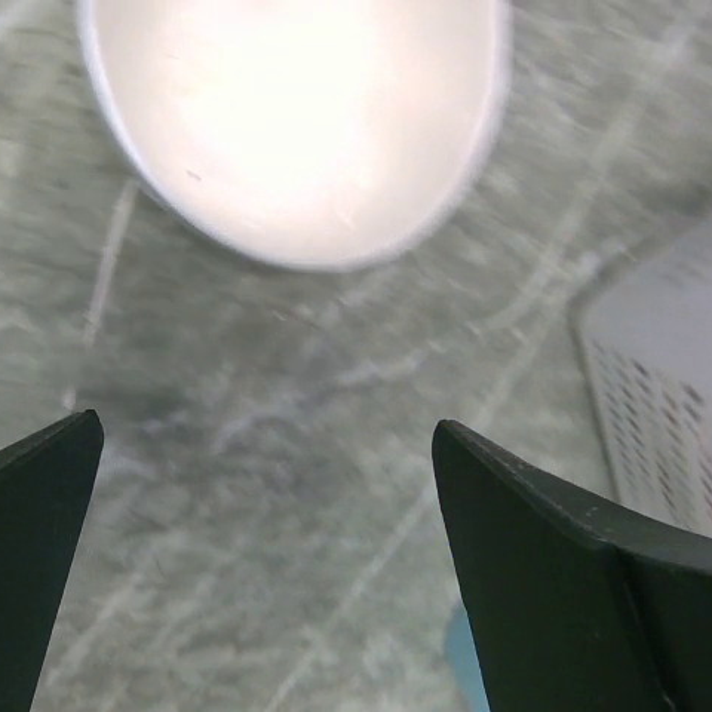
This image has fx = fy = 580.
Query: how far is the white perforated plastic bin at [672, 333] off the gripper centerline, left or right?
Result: 16.3 cm to the right
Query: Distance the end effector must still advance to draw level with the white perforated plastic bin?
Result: about 7.9 cm
